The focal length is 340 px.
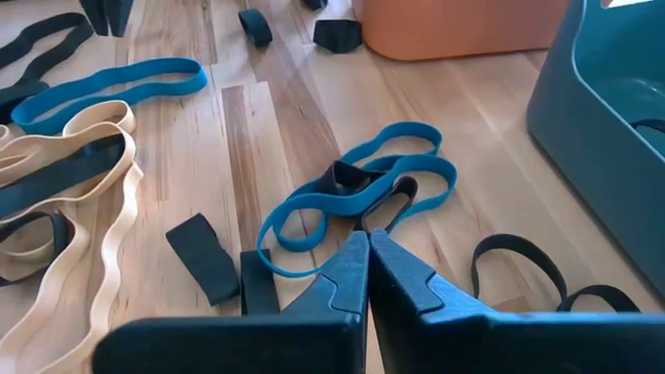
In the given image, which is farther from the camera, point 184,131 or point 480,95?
point 480,95

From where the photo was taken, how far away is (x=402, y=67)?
336 millimetres

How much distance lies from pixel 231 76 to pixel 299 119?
0.299 feet

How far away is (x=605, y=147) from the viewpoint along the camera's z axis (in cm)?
21.1

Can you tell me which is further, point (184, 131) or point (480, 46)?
point (480, 46)

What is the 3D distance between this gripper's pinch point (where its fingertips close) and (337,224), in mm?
128

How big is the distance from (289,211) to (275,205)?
28 mm

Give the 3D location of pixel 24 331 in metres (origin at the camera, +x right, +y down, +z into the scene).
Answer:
(-0.183, 0.084, 0.195)

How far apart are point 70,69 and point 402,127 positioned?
1.080 feet

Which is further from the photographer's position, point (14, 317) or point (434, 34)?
point (434, 34)

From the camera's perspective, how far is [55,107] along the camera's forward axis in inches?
11.62

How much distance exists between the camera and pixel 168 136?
0.926 feet

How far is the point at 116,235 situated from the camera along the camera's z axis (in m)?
0.226

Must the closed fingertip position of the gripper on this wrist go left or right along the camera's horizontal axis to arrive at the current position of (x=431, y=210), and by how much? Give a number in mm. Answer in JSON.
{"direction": "right", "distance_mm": 58}

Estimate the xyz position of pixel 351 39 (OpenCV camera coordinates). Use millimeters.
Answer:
(14, -151, 343)

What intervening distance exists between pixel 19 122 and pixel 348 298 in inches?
13.41

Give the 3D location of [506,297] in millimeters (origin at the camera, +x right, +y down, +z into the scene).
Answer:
(106, 69, 212)

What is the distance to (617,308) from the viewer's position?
0.672 ft

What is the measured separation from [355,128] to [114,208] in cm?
19.5

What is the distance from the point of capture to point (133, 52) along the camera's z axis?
34.5 centimetres

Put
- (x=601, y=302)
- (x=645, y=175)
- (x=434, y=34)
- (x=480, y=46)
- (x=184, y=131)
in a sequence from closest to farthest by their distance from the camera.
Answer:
(x=645, y=175), (x=601, y=302), (x=184, y=131), (x=434, y=34), (x=480, y=46)

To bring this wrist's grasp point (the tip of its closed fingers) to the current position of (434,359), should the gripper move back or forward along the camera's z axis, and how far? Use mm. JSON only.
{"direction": "back", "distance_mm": 58}

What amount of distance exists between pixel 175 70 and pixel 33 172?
6.04 inches

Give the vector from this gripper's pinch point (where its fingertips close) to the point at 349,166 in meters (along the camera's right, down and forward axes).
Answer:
(-0.003, -0.033, 0.116)

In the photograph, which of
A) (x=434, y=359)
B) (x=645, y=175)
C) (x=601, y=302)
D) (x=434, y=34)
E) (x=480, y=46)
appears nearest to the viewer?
(x=434, y=359)

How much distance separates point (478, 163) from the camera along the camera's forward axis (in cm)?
27.1

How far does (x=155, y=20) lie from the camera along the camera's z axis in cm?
37.9
